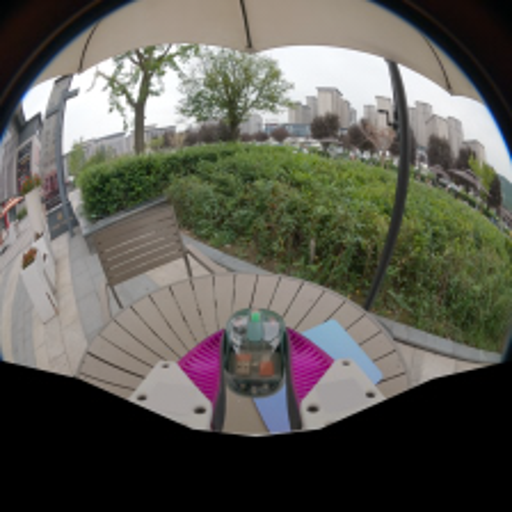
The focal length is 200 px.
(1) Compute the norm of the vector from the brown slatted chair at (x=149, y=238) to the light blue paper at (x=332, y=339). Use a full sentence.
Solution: distance from the brown slatted chair at (x=149, y=238) to the light blue paper at (x=332, y=339) is roughly 0.941 metres
